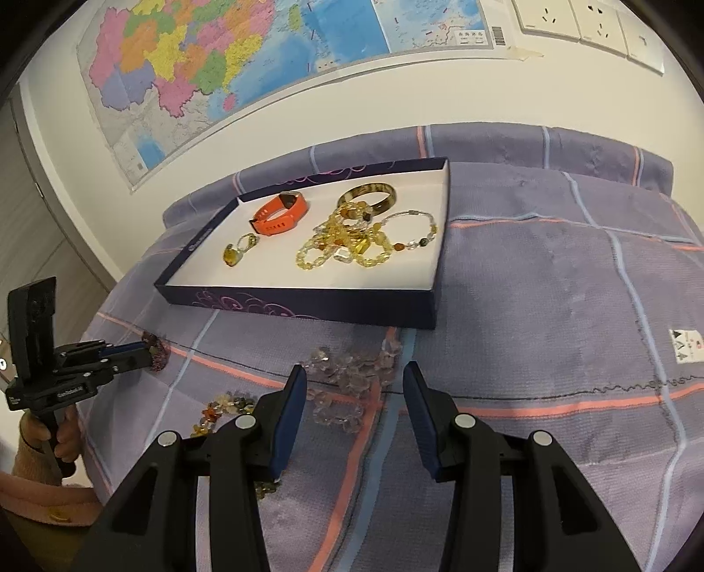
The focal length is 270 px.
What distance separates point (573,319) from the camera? Around 11.6 centimeters.
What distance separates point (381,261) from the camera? Around 19.5 centimeters.
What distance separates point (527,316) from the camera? Around 13.0 centimeters.
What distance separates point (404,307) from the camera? Around 13.8 centimeters.
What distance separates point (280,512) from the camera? Around 9.9 centimeters.
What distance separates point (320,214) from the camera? Around 27.5 centimeters.
